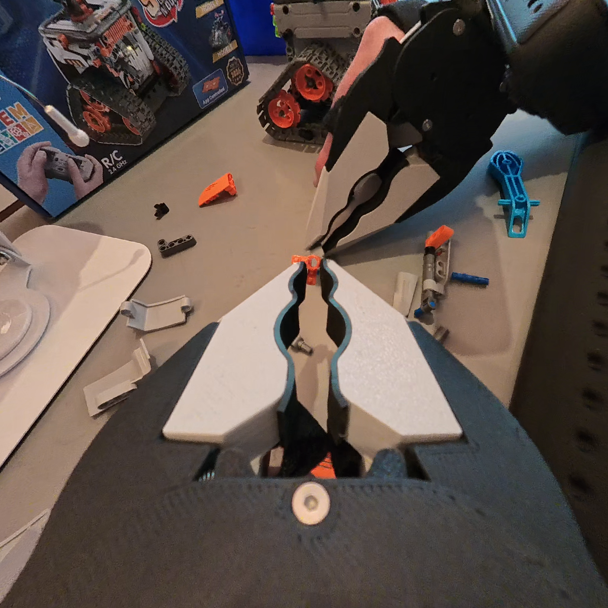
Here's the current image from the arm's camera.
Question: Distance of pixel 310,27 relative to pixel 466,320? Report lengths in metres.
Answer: 0.281 m

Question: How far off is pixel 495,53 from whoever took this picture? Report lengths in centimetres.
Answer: 14.6 cm

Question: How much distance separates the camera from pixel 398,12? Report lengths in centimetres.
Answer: 16.6 cm

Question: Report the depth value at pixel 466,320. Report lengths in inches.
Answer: 7.7 in

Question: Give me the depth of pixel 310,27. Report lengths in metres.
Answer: 0.257 m

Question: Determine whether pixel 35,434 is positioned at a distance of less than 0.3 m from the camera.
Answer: Yep

